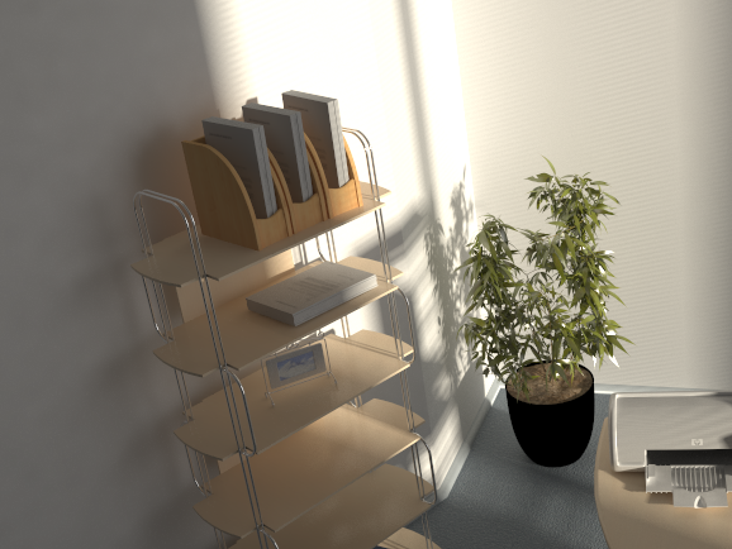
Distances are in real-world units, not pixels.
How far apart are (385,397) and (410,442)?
1.67 ft

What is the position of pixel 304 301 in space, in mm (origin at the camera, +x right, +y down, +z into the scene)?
(-163, 73, 3032)

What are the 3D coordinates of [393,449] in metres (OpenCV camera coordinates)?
(0.08, 0.51, 3.29)

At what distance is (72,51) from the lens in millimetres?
2802

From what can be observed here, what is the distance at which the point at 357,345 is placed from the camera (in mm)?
3378

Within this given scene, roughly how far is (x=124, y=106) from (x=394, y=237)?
1.08 metres

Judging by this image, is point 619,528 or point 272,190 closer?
point 619,528

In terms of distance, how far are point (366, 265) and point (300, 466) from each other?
62cm

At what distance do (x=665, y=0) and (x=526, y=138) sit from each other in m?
0.73

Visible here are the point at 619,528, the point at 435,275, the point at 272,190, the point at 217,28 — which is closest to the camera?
the point at 619,528

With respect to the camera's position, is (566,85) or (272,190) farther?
(566,85)

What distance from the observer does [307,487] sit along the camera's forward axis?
318 cm

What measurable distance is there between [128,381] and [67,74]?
2.77ft

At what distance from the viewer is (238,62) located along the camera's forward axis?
10.3 ft

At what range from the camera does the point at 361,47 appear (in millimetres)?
3413

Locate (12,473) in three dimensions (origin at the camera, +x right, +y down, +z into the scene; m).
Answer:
(-0.90, 0.51, 2.94)

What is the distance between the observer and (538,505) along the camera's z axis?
156 inches

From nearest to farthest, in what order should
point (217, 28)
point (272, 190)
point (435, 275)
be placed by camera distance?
point (272, 190), point (217, 28), point (435, 275)

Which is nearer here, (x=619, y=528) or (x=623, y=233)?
(x=619, y=528)

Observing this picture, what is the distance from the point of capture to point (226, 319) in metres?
3.10

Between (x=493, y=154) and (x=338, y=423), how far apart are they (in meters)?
1.39

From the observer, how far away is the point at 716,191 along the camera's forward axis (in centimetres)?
407

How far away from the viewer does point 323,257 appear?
3376 millimetres
